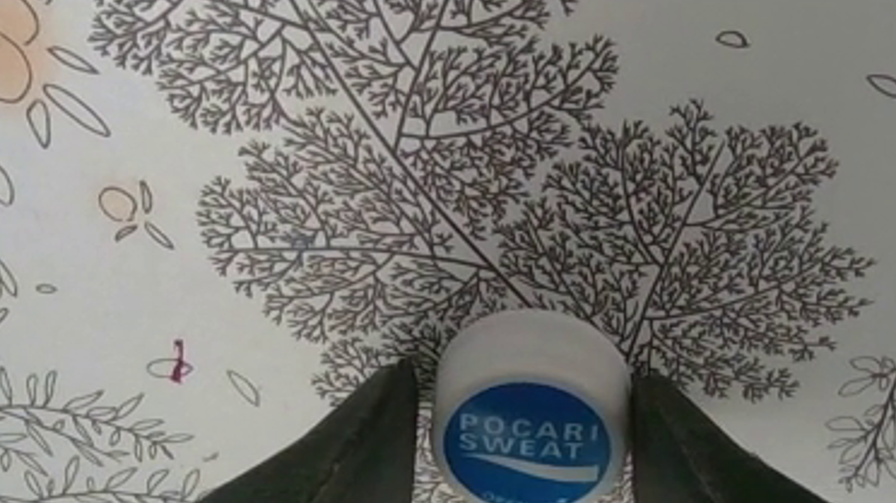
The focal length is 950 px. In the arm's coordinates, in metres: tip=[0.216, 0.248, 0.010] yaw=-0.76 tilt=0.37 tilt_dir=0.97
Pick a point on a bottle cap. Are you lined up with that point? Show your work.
Bottle cap: pixel (531, 417)
Going straight down, the gripper lands at: (521, 389)
Offset right in the image ≈ 0.003 m
Offset up in the image ≈ 0.006 m (measured in the arm's xy plane; from this camera angle, the point appears below the landing spot)
Image right, in the arm's axes = (cos(yaw), sin(yaw)) = (cos(-0.76), sin(-0.76)) = (0.725, -0.689)
Image up, in the arm's axes = (-sin(yaw), cos(yaw)) = (0.689, 0.725)
Move = offset right · image right + offset up · image up = 0.003 · (0.725, -0.689) + 0.006 · (0.689, 0.725) = (0.006, 0.002) m
Target = tip + move = (0.216, 0.248) + (0.006, 0.002) = (0.222, 0.250) m
Distance to move = √(0.006² + 0.002²) = 0.006 m
Lined up (within 0.02 m)? 0.006 < 0.02, so yes
